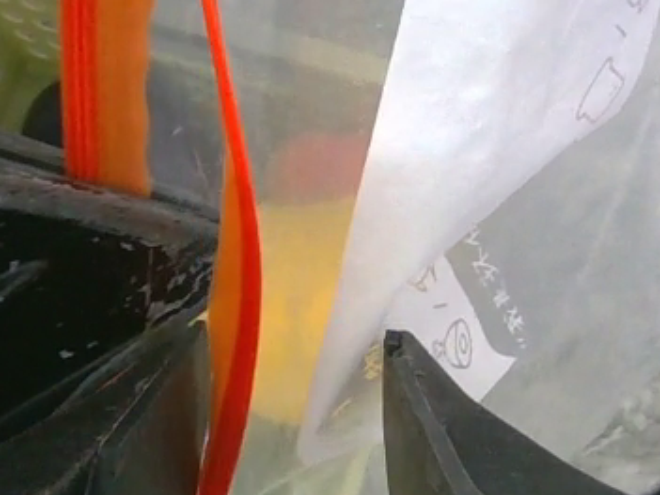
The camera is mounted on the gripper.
Let me know the depth of the spot at pixel (x=544, y=309).
Answer: 34.4 cm
Give me the direct distance from the spot at pixel (x=512, y=435) to the spot at pixel (x=580, y=383).
Answer: 26.8 cm
Is the spot at pixel (x=418, y=392) further away from the camera than the spot at pixel (x=625, y=217)? (Y/N)
Answer: N
How much distance lies between the spot at pixel (x=604, y=200) and the spot at pixel (x=659, y=418), point to point?
Answer: 9.5 cm
how far behind the spot at pixel (x=512, y=435), depth-wise, is the spot at pixel (x=580, y=383)?
Answer: 25.1 cm
Work out how far the spot at pixel (x=604, y=200) is from the camera's viewpoint.
Answer: 35.5 cm
